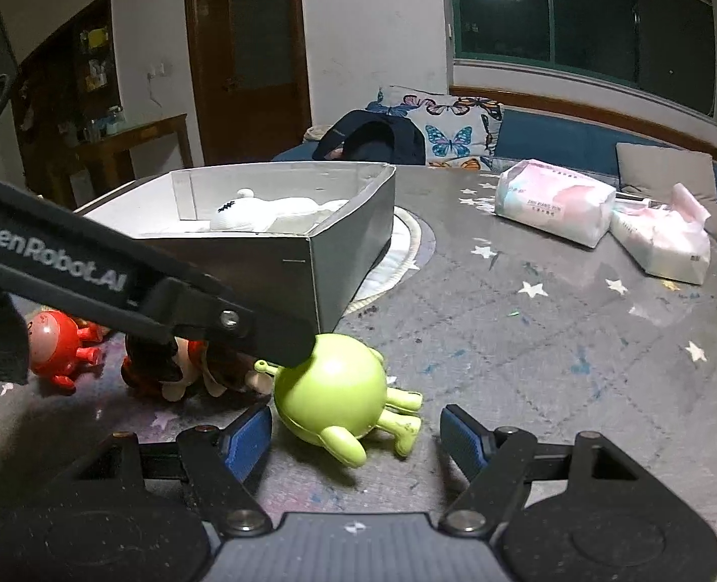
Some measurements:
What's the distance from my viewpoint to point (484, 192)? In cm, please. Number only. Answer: 48.6
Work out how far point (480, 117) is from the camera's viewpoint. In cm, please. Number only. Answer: 150.9
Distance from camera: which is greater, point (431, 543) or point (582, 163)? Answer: point (582, 163)
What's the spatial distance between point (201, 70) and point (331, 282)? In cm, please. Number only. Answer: 257.5
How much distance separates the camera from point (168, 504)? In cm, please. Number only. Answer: 5.3
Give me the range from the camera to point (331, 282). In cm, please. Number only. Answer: 22.2
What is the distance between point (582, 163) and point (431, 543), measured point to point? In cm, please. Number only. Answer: 200.6
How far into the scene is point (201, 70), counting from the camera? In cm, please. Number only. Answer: 205.3
